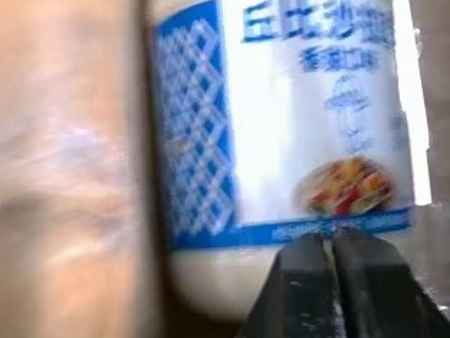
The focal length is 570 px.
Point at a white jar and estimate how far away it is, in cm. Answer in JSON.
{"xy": [285, 137], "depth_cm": 10.8}
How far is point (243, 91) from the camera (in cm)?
10.8
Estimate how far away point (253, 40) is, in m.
0.11
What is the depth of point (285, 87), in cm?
10.8
